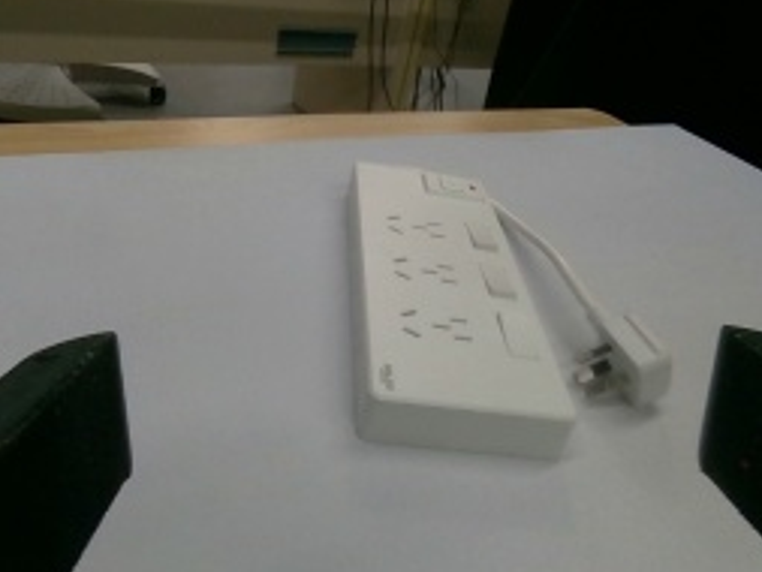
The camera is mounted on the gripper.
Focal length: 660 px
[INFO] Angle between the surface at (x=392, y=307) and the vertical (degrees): 90
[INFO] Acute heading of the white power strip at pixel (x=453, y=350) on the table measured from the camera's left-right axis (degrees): 86
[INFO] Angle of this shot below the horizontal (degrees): 33
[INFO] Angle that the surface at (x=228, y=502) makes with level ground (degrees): 0
